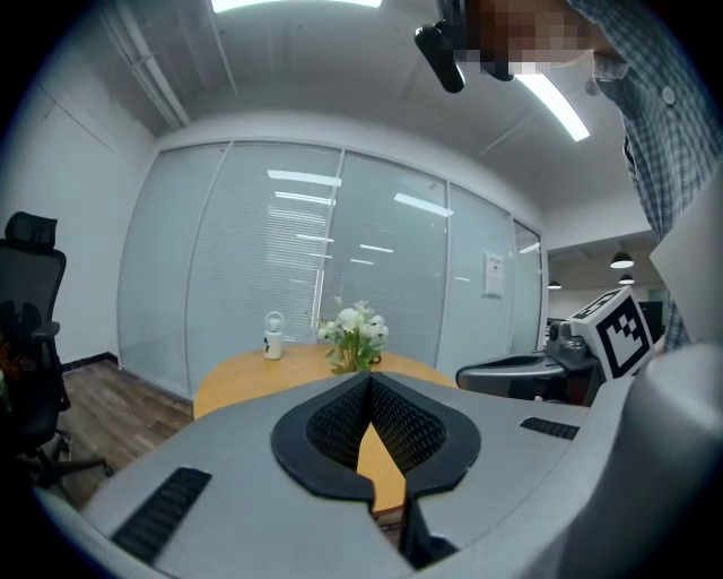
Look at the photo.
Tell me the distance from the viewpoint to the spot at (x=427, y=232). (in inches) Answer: 55.4 in.
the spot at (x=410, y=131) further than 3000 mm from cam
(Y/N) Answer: N.
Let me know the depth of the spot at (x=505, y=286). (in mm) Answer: 1635 mm.
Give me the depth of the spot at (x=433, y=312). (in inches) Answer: 54.9 in.
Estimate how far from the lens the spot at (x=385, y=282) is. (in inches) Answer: 51.4 in.
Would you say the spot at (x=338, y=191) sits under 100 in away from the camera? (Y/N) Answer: Y.
